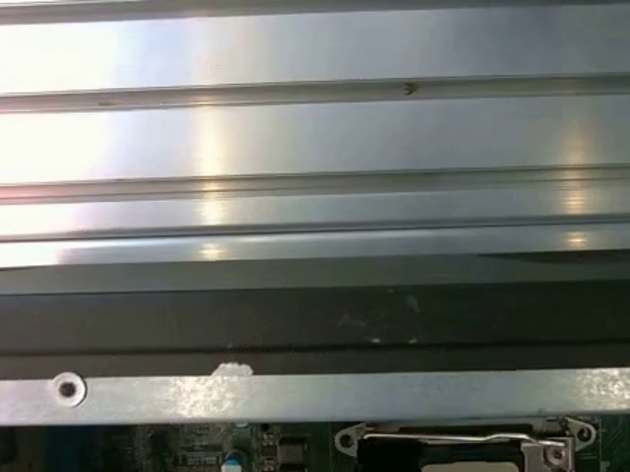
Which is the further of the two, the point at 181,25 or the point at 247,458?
the point at 181,25

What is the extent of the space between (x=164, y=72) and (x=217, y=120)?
3.1 cm

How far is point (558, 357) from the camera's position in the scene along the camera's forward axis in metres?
0.075

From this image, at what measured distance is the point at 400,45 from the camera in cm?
25.4

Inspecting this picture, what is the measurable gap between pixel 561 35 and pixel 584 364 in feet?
0.710

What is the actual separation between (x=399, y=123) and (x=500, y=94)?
0.047 m

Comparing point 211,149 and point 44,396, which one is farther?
point 211,149

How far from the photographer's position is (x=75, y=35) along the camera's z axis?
263mm

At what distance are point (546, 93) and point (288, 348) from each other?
220mm

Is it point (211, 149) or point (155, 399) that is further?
point (211, 149)

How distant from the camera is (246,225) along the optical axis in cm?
26.5

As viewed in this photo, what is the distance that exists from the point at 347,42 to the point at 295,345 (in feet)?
0.675

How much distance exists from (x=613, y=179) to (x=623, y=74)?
4.7cm

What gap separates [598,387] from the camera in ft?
0.246

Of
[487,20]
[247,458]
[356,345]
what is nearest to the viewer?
[356,345]

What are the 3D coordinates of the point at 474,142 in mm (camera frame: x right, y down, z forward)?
(72, -42, 256)

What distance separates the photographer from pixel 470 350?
0.249 feet

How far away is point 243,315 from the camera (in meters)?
0.077

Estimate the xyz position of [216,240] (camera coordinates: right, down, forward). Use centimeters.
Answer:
(-4.5, 0.2, 26.6)

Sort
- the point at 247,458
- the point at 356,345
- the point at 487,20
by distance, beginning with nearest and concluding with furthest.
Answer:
the point at 356,345, the point at 247,458, the point at 487,20

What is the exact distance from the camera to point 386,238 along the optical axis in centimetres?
26.0

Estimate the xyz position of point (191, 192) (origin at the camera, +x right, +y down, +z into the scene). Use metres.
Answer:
(-0.056, -0.020, 0.266)

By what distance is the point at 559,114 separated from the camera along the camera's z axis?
25.2cm
